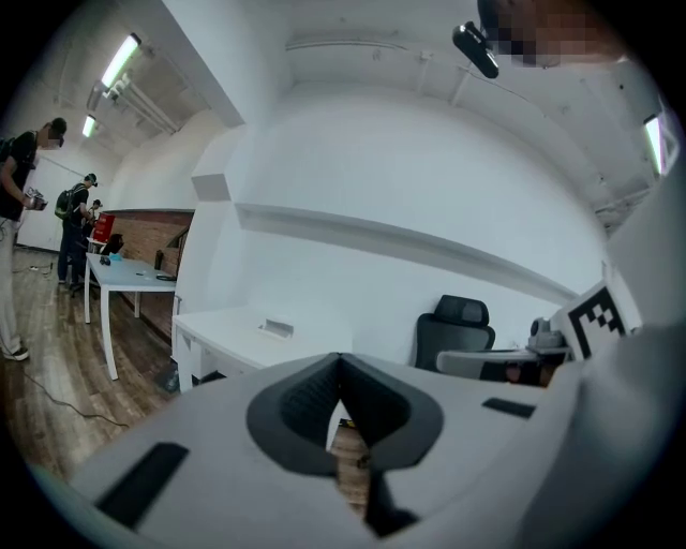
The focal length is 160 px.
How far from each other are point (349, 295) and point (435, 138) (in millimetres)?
1404

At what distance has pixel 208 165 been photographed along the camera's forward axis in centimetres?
85.8

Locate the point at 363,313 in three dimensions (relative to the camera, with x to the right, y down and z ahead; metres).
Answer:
(0.140, 0.262, 1.046)

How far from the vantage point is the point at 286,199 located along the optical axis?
3.201 ft

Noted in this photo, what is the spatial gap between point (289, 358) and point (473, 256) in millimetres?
1337

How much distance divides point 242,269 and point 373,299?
990mm

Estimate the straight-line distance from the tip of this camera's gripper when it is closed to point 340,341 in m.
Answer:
0.829

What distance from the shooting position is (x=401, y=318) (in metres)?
1.030

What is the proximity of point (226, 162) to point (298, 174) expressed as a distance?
0.529m

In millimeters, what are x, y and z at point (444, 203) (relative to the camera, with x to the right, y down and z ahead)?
(667, -468, 912)

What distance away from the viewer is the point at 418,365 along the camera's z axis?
90.3 cm

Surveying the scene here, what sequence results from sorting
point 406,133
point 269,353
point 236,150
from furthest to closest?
point 406,133 → point 236,150 → point 269,353

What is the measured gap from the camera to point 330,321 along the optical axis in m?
1.052

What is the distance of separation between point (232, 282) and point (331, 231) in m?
0.867

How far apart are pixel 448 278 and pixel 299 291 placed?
1.054 m

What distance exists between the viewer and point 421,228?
0.909m

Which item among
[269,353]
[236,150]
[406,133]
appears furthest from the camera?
[406,133]

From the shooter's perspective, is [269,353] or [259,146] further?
[259,146]

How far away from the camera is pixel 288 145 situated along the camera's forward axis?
3.341ft

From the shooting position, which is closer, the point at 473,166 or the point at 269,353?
the point at 269,353

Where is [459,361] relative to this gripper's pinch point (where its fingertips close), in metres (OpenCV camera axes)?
(0.101, 0.029, 0.011)

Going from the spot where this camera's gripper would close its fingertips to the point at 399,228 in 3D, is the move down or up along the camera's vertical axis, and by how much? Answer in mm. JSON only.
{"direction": "up", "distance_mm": 334}

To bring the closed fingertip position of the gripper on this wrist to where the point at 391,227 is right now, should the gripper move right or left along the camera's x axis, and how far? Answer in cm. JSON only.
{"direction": "right", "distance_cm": 29.8}

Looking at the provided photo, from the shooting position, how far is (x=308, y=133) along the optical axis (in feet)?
3.341

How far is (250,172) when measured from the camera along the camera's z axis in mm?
1019

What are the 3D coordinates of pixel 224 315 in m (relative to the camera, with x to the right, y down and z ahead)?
(-0.648, 0.229, 0.758)
